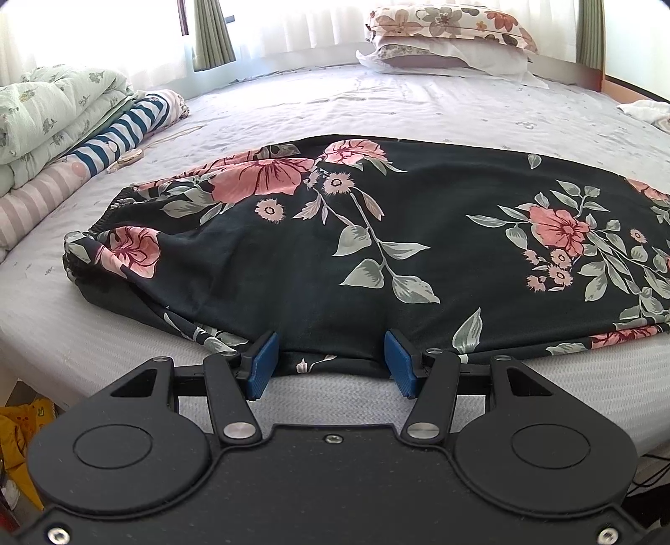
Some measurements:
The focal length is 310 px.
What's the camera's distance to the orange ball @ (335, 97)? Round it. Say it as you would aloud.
No orange ball visible.
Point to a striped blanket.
(117, 140)
